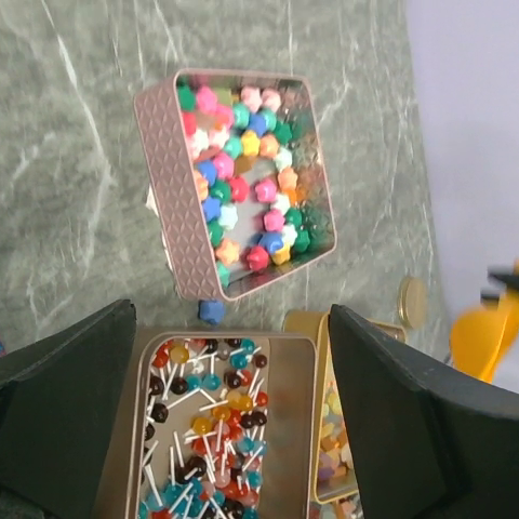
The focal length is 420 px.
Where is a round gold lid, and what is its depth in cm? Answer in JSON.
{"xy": [412, 291], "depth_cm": 67.5}
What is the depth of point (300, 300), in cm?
47.0
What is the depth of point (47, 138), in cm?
27.2
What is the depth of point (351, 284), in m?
0.553
